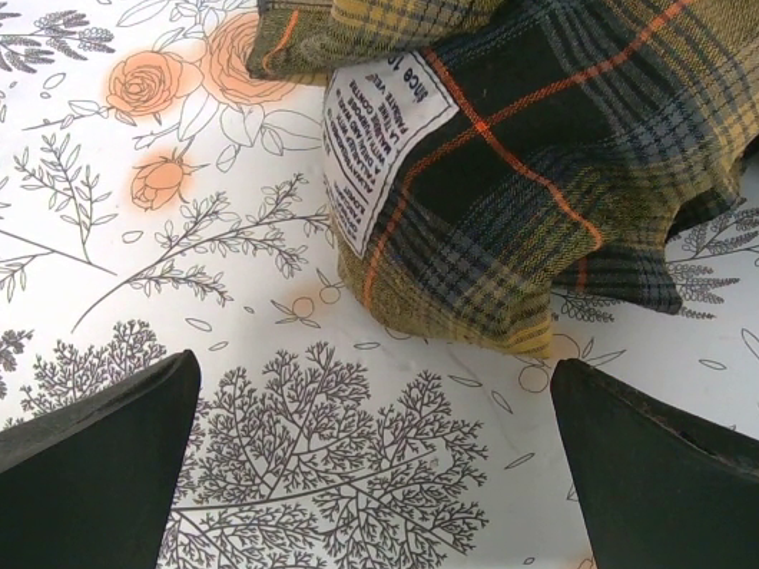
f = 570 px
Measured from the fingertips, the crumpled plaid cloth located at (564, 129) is 7.5 centimetres away.
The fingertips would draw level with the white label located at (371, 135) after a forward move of 2.8 centimetres.
